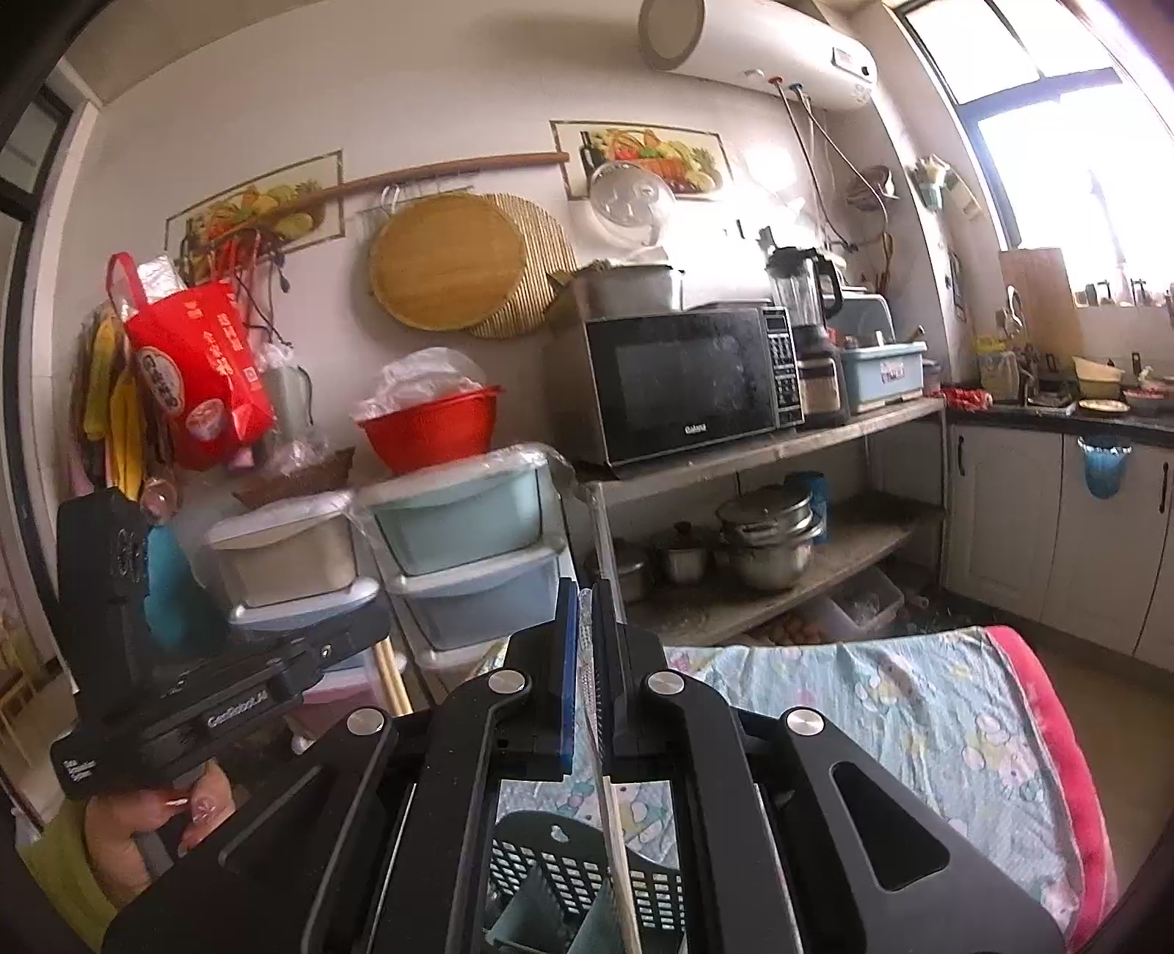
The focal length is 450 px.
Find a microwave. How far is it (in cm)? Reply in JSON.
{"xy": [646, 385], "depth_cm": 77.5}
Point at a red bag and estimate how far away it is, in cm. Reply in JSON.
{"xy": [226, 419], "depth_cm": 70.9}
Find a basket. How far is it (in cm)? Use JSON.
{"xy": [450, 428], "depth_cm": 73.8}
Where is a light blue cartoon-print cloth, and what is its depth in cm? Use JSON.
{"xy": [935, 707], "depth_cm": 33.0}
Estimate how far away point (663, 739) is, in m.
0.07
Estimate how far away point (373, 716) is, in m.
0.07
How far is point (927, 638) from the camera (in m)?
0.44
